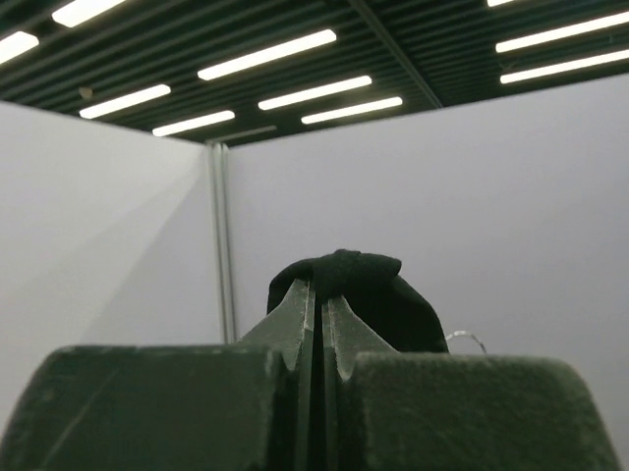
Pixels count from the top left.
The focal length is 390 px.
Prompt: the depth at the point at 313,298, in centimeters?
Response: 12cm

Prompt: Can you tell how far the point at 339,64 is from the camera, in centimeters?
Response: 271cm

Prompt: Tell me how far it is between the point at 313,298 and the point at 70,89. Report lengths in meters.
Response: 3.57m

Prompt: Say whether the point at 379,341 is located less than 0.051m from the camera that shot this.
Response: No

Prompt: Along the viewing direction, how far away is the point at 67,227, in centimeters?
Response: 60cm

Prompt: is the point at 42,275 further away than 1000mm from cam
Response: No

